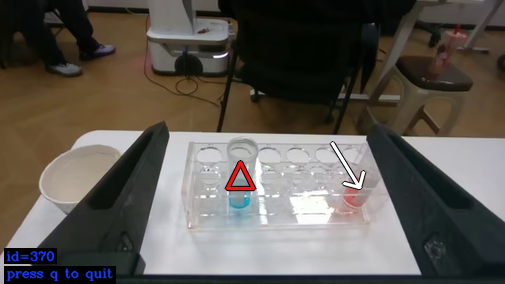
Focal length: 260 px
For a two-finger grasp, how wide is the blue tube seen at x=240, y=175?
approx. 2.7 cm
